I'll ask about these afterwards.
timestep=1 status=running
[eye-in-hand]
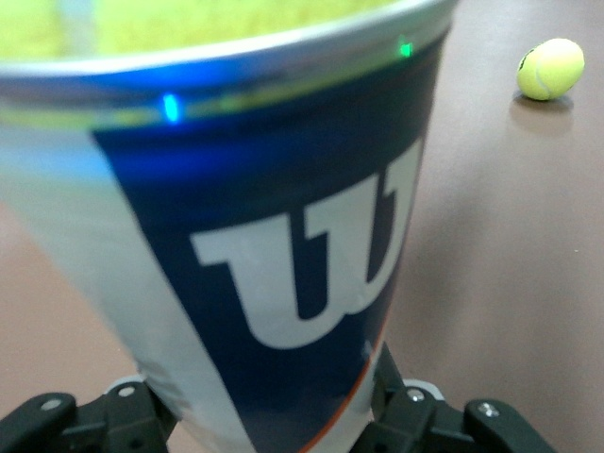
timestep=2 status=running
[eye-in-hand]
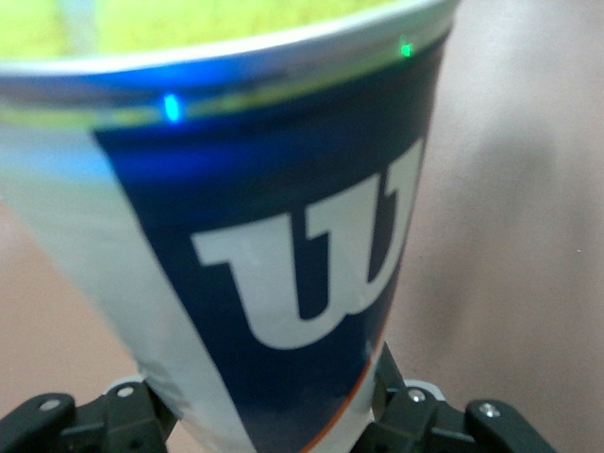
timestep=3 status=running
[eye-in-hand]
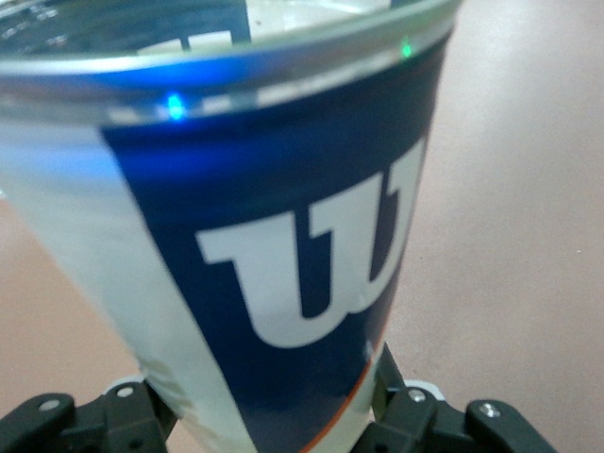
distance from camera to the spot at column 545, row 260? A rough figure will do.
28 centimeters.
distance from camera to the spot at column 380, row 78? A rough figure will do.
6 centimeters.
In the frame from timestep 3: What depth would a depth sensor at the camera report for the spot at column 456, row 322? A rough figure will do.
24 centimeters.
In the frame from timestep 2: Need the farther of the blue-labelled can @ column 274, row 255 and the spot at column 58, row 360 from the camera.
The spot at column 58, row 360.
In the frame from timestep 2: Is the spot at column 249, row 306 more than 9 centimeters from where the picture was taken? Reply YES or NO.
NO.
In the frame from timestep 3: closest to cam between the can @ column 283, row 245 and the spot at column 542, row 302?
The can @ column 283, row 245.
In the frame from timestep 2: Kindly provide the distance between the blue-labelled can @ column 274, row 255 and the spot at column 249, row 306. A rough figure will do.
1 centimeter.
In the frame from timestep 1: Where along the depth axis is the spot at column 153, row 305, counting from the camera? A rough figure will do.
6 centimeters.
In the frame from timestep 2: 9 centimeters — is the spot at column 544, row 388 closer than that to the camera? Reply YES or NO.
NO.
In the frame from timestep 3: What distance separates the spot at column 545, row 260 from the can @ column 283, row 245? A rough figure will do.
29 centimeters.
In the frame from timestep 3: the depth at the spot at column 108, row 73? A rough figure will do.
5 centimeters.
